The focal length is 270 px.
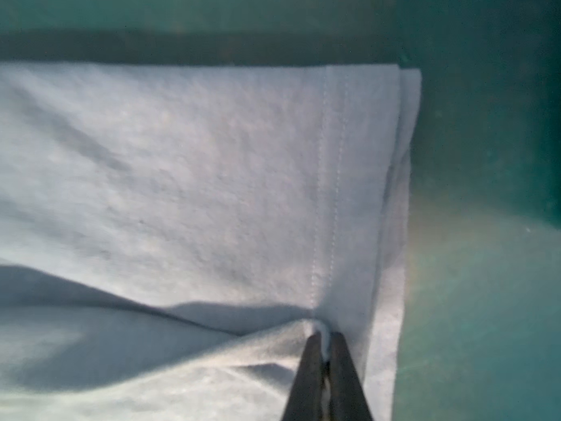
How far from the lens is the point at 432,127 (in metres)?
0.084

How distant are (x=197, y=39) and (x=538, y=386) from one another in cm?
20.8

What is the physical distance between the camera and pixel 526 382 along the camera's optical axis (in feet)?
0.408

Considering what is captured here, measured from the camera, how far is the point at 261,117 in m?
0.084

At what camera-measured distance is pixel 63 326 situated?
108mm

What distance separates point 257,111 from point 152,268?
6.2 centimetres

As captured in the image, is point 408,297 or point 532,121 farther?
point 408,297

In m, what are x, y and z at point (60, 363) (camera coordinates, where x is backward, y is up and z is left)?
(-0.112, -0.051, 0.077)

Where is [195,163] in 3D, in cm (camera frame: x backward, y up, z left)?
(-8.9, 1.4, 2.6)

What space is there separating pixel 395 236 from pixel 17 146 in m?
0.121

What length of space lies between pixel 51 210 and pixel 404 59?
11.6 cm

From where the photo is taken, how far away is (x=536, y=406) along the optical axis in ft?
0.427

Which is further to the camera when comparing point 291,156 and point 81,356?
point 81,356

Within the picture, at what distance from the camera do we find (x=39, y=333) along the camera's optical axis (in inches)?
4.28

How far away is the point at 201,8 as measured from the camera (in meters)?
0.078

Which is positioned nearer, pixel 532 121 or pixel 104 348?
pixel 532 121

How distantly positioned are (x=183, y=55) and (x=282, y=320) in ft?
0.301

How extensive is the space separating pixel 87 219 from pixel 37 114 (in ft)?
0.098

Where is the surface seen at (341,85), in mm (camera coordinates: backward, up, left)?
(-80, 36, -19)

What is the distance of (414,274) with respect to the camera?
107 mm

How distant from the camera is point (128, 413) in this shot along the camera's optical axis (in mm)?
126
